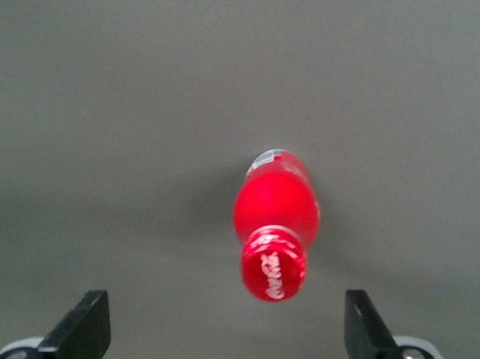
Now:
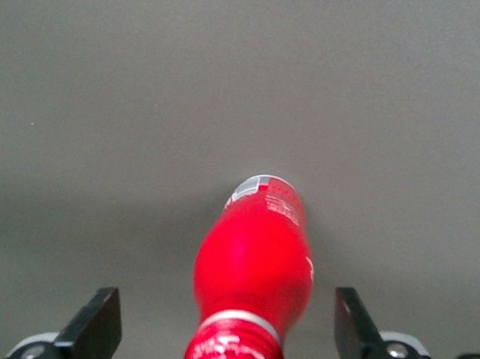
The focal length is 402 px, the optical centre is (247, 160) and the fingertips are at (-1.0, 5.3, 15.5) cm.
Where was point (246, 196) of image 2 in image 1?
[265, 164]
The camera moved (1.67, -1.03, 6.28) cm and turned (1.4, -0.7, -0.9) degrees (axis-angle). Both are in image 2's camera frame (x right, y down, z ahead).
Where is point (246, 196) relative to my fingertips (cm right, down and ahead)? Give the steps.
Same point in image 1: (265, 164)
Lens distortion: small
Corrected for the turn = (265, 164) rotated by (-1.4, 0.7, 0.9) degrees = (270, 174)
Parallax in x = 270 - 246 = 24 px
Pixels from centre = 270 - 247 = 23 px
Depth = (focal length × move right - pixels from centre × move ahead) / parallax = (402 × 1.67 - 23 × 6.28) / 24 = (671.34 - 144.44) / 24 = 526.9 / 24 = 22.0 cm
Right of the camera = (x - centre x) × depth / focal length = (246 - 247) × 22.0 / 402 = -0.1 cm
Down from the camera = (y - centre y) × depth / focal length = (196 - 160) × 22.0 / 402 = 2.0 cm
Offset = (right, down, depth) - fingertips = (-0.1, 2.0, 22.0) - (-1.0, 5.3, 15.5) = (0.9, -3.3, 6.5) cm
If I closed now, would that point be between the fingertips? no
